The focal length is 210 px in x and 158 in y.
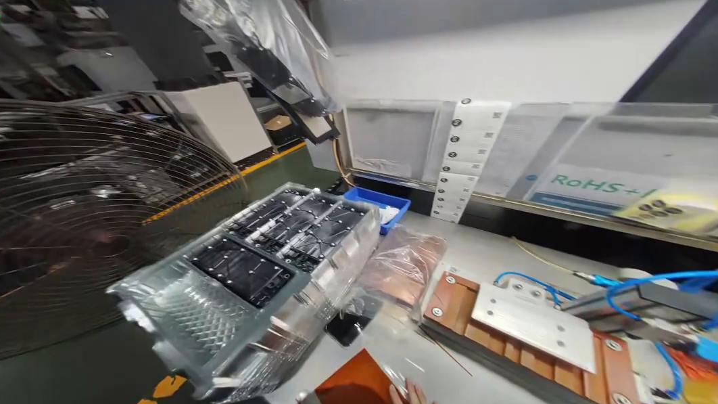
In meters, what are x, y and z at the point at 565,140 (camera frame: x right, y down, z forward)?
(0.381, -0.152, 0.409)

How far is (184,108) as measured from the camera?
67.52 inches

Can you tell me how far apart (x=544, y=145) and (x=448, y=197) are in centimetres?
27.2

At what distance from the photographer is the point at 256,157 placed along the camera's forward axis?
2.618 m

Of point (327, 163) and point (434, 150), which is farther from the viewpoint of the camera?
point (327, 163)

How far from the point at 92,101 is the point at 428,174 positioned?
296.4cm

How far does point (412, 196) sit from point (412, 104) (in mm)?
1783

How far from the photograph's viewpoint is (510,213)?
146.6 cm

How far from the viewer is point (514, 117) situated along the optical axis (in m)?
0.416

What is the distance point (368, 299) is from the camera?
20.82 inches

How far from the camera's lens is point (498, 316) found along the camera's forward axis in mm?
423

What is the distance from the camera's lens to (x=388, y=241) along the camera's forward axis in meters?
0.652

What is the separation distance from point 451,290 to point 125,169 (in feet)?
8.718

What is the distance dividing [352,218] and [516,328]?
15.73 inches

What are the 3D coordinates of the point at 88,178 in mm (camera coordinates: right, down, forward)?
(-2341, -271, 1720)

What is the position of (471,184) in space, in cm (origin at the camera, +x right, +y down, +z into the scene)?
(29.4, -6.4, 57.7)

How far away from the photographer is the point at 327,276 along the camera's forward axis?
0.428m

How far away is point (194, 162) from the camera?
2019 millimetres

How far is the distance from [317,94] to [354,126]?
229 mm
